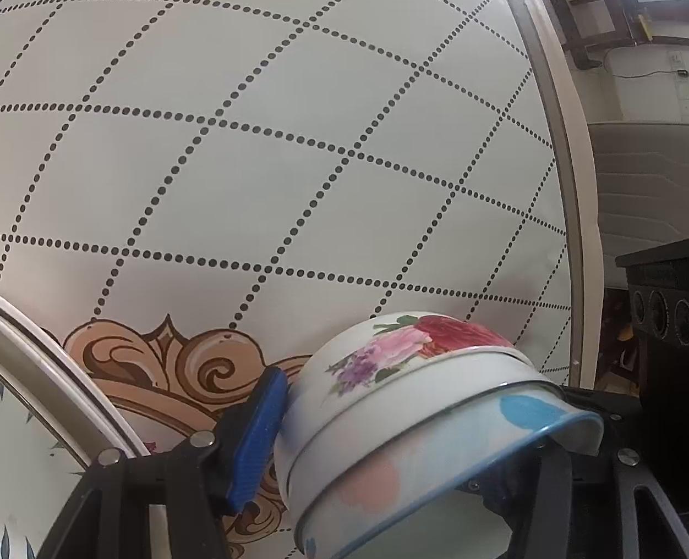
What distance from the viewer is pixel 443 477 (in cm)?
6.8

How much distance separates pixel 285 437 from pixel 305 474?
0.02 metres

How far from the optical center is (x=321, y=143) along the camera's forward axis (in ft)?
0.45

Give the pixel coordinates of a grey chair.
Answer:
(663,186)

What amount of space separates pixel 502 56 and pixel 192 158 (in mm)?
186

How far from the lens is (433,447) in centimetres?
7.6

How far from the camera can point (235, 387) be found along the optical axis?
0.14 meters

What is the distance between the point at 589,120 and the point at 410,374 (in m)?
1.83

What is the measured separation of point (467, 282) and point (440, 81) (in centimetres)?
11.3

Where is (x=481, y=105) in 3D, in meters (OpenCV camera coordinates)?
(0.075, -0.099, 0.161)

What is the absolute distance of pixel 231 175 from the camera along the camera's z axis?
0.411 ft

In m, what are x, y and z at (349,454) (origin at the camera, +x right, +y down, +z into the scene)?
(0.001, 0.049, 0.085)

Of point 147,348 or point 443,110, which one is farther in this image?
point 443,110

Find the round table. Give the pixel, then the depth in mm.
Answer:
[256,131], 124 mm

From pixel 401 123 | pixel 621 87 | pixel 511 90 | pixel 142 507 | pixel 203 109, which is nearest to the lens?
pixel 142 507

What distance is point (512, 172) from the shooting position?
0.18 metres

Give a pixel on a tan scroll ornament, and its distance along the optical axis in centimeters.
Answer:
(157, 367), 12.8 centimeters

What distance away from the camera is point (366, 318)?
0.16 metres

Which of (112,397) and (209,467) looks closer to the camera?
(209,467)

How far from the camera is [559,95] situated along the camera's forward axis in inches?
7.26
